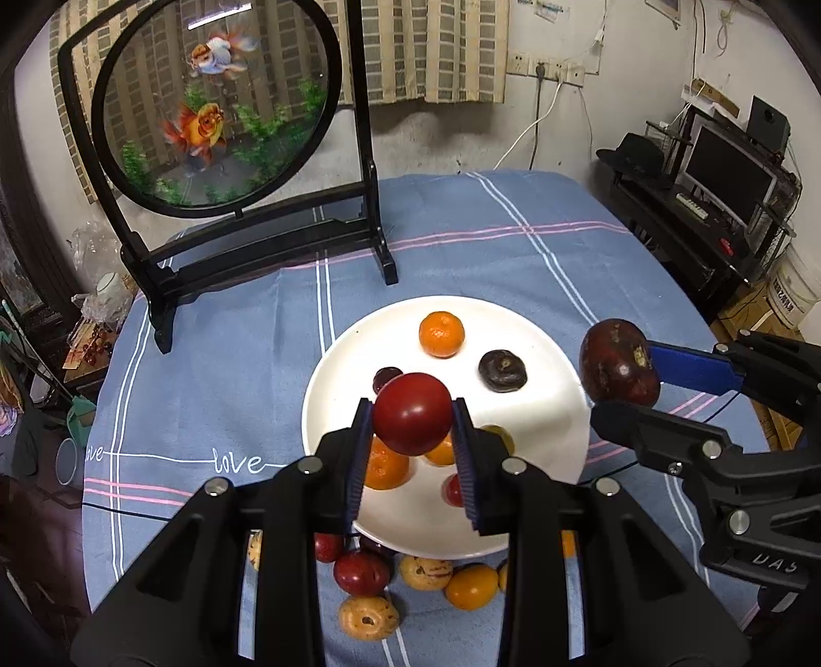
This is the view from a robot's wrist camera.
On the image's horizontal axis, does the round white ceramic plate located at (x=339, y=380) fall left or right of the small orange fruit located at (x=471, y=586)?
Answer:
left
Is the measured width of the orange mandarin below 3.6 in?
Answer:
Yes.
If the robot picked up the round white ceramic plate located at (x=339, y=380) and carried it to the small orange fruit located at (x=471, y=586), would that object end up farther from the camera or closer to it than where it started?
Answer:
closer
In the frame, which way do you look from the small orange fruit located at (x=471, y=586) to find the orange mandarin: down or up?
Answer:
up
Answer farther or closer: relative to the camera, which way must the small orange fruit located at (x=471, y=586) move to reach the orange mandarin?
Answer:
farther
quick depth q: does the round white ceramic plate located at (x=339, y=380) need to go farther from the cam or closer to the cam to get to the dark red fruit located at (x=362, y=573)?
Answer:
closer
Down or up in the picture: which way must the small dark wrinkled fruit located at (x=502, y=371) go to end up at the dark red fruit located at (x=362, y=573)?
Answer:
down
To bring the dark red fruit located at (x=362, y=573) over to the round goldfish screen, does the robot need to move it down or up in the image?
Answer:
up
